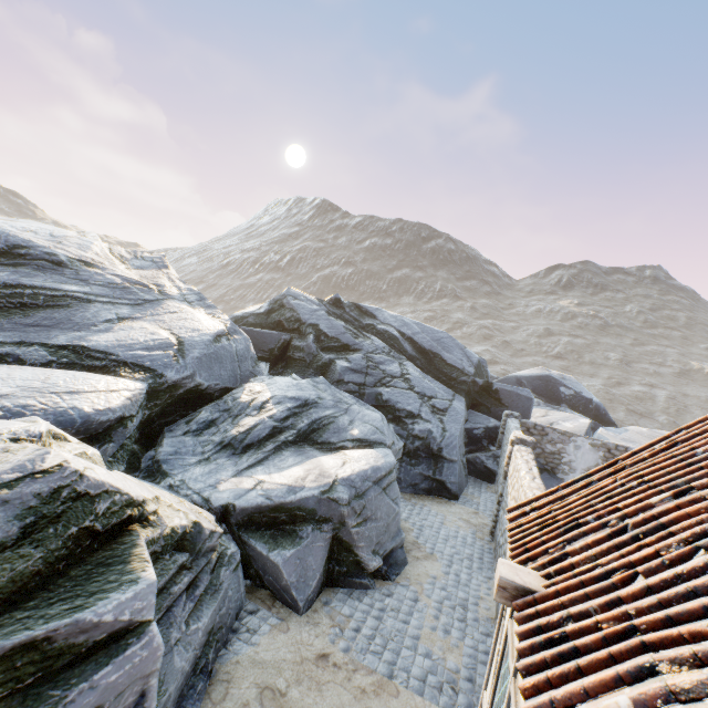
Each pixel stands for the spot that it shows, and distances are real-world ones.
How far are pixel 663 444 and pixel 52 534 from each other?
709cm

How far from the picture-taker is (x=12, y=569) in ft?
9.45

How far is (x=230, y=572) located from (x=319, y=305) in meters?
14.2

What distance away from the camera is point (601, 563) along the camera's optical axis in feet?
10.7

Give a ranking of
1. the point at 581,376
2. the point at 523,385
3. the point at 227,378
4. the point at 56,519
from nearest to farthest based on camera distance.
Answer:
the point at 56,519, the point at 227,378, the point at 523,385, the point at 581,376

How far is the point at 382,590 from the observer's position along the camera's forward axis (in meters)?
7.60

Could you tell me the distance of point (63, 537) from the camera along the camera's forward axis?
11.0 feet

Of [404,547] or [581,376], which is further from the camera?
[581,376]

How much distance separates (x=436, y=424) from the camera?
13.9 m

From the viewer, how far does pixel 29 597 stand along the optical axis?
116 inches

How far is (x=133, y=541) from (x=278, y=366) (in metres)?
13.6

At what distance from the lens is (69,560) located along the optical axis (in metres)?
3.40

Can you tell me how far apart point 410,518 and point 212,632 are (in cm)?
694

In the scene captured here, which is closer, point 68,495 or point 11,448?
point 68,495

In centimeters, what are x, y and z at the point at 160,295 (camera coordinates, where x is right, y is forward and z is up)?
(-682, 1252, 205)

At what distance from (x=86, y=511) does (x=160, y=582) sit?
156cm

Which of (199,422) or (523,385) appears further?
(523,385)

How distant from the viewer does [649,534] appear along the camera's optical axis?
130 inches

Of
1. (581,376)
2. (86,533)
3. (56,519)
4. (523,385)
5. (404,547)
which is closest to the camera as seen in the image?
(56,519)

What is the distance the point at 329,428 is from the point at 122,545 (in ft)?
22.4

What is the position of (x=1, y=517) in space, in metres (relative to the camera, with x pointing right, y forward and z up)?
(-2.88, 2.89, -1.33)

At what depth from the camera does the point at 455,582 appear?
8352 mm

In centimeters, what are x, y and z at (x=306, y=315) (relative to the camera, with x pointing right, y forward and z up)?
(-235, 1770, 191)
